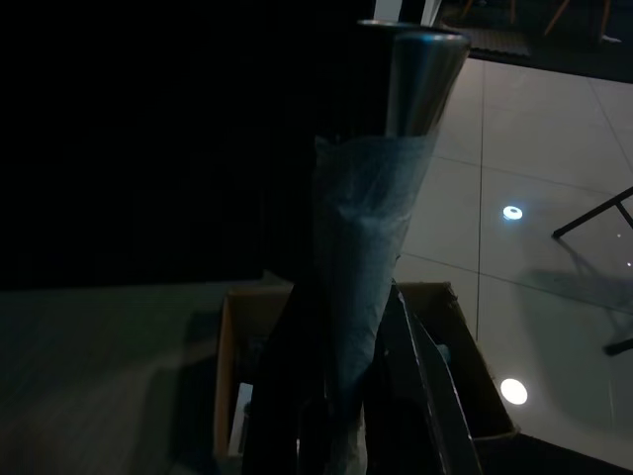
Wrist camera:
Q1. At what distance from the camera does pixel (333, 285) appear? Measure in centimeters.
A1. I'd say 6.5 centimeters.

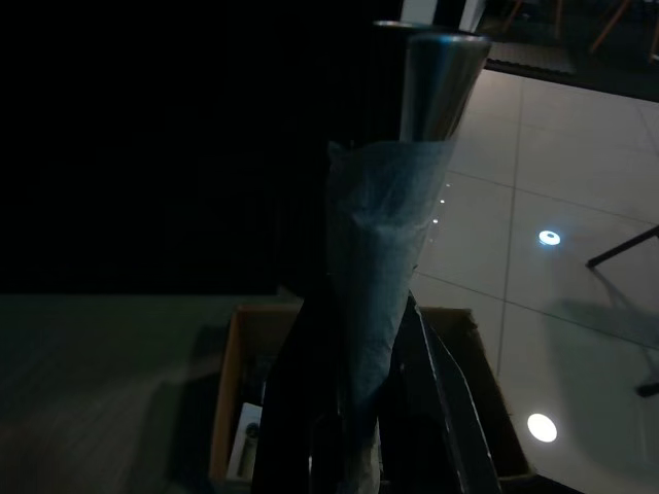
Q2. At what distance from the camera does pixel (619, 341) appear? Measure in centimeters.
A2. I'd say 95.9 centimeters.

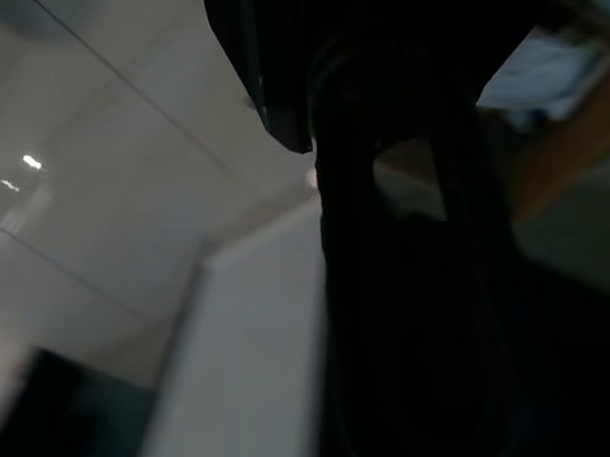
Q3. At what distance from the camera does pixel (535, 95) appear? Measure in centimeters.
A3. I'd say 65.2 centimeters.

